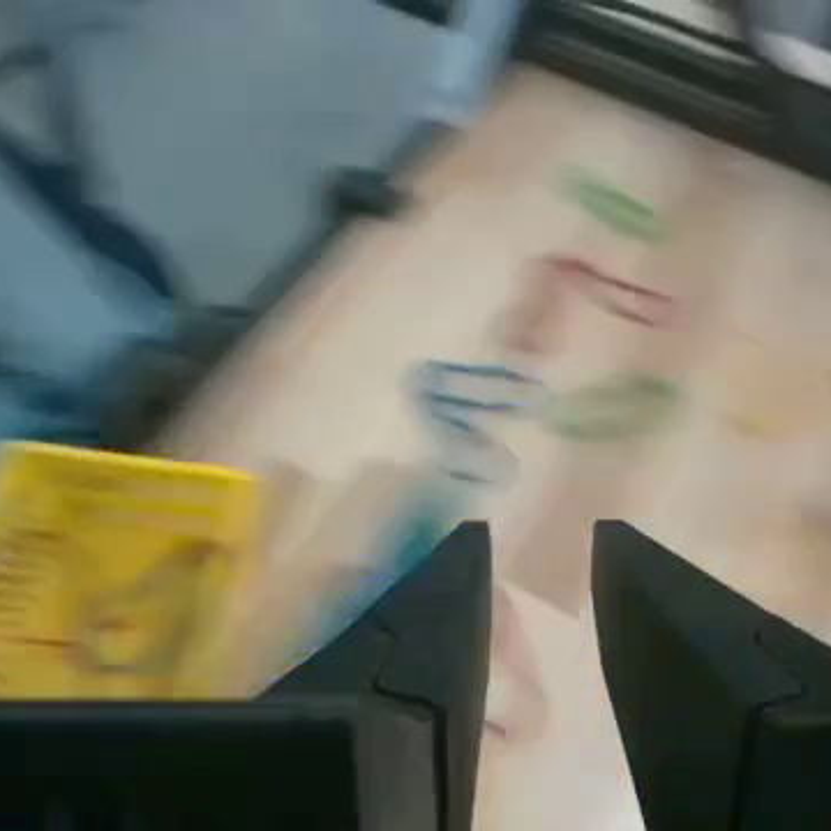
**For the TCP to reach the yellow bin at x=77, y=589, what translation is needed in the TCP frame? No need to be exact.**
Left 0.19 m; down 0.14 m; forward 0.20 m.

